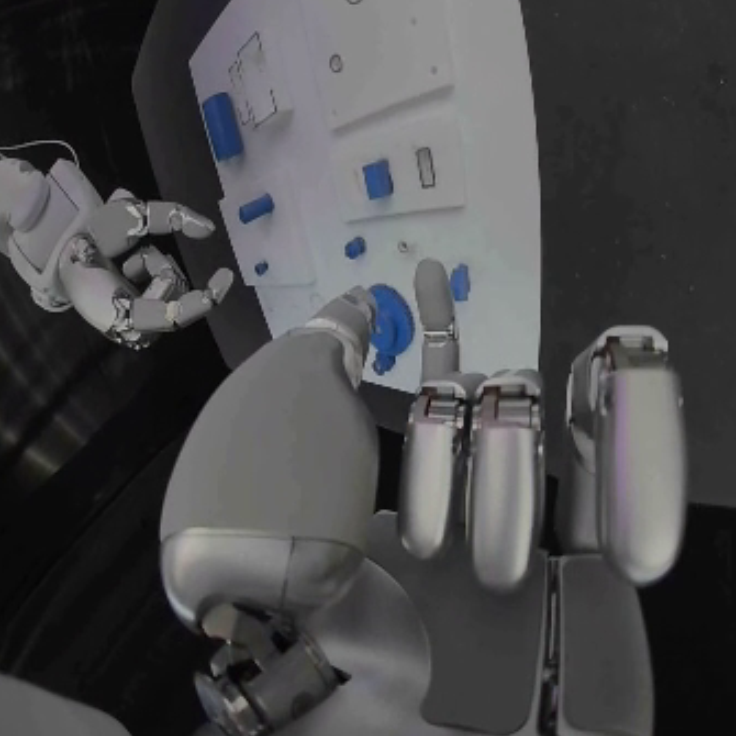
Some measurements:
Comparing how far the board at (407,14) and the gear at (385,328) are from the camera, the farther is the gear.
